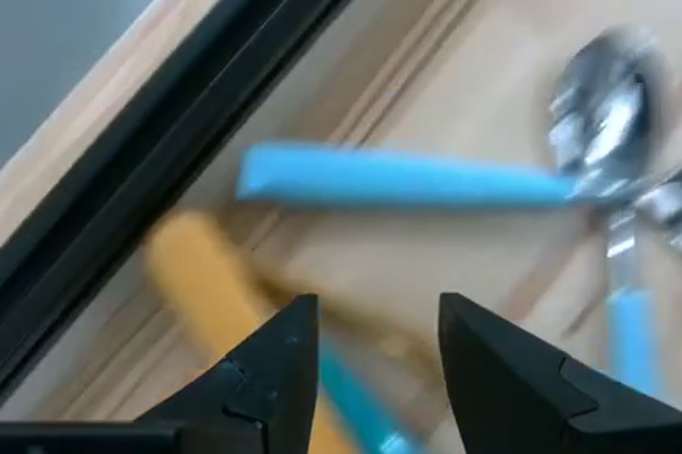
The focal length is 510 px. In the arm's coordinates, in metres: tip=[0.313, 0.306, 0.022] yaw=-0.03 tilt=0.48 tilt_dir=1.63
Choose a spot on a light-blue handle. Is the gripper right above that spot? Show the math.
Light-blue handle: pixel (372, 423)
Where the gripper would land: (379, 313)
Offset right in the image ≈ -0.002 m
Offset up in the image ≈ -0.028 m
Image right, in the arm's axes = (cos(yaw), sin(yaw)) = (cos(-0.03), sin(-0.03)) = (1.000, -0.030)
Image up, in the arm's axes = (-sin(yaw), cos(yaw)) = (0.030, 1.000)
Move = offset right × image right + offset up × image up = -0.002 × (1.000, -0.030) + (-0.028) × (0.030, 1.000) = (-0.003, -0.028) m
Target = tip + move = (0.313, 0.306) + (-0.003, -0.028) = (0.310, 0.278) m
Length of the move = √((-0.003)² + (-0.028)²) = 0.028 m
Lined up (within 0.02 m)? 0.028 ≥ 0.02, so no
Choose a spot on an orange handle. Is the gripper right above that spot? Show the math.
Orange handle: pixel (206, 272)
Where the gripper would land: (379, 313)
Offset right in the image ≈ -0.043 m
Offset up in the image ≈ 0.011 m
Image right, in the arm's axes = (cos(yaw), sin(yaw)) = (cos(-0.03), sin(-0.03)) = (1.000, -0.030)
Image up, in the arm's axes = (-sin(yaw), cos(yaw)) = (0.030, 1.000)
Move = offset right × image right + offset up × image up = -0.043 × (1.000, -0.030) + 0.011 × (0.030, 1.000) = (-0.043, 0.012) m
Target = tip + move = (0.313, 0.306) + (-0.043, 0.012) = (0.270, 0.318) m
Length of the move = √((-0.043)² + 0.012²) = 0.045 m
Lined up (within 0.02 m)? 0.045 ≥ 0.02, so no
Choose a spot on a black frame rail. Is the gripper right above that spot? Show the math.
Black frame rail: pixel (147, 180)
Where the gripper would land: (379, 313)
Offset right in the image ≈ -0.058 m
Offset up in the image ≈ 0.033 m
Image right, in the arm's axes = (cos(yaw), sin(yaw)) = (cos(-0.03), sin(-0.03)) = (1.000, -0.030)
Image up, in the arm's axes = (-sin(yaw), cos(yaw)) = (0.030, 1.000)
Move = offset right × image right + offset up × image up = -0.058 × (1.000, -0.030) + 0.033 × (0.030, 1.000) = (-0.057, 0.035) m
Target = tip + move = (0.313, 0.306) + (-0.057, 0.035) = (0.256, 0.341) m
Length of the move = √((-0.057)² + 0.035²) = 0.067 m
Lined up (within 0.02 m)? 0.067 ≥ 0.02, so no
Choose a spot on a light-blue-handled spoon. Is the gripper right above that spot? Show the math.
Light-blue-handled spoon: pixel (412, 180)
Where the gripper would land: (379, 313)
Offset right in the image ≈ 0.009 m
Offset up in the image ≈ 0.034 m
Image right, in the arm's axes = (cos(yaw), sin(yaw)) = (cos(-0.03), sin(-0.03)) = (1.000, -0.030)
Image up, in the arm's axes = (-sin(yaw), cos(yaw)) = (0.030, 1.000)
Move = offset right × image right + offset up × image up = 0.009 × (1.000, -0.030) + 0.034 × (0.030, 1.000) = (0.010, 0.034) m
Target = tip + move = (0.313, 0.306) + (0.010, 0.034) = (0.323, 0.340) m
Length of the move = √(0.010² + 0.034²) = 0.035 m
Lined up (within 0.02 m)? 0.035 ≥ 0.02, so no
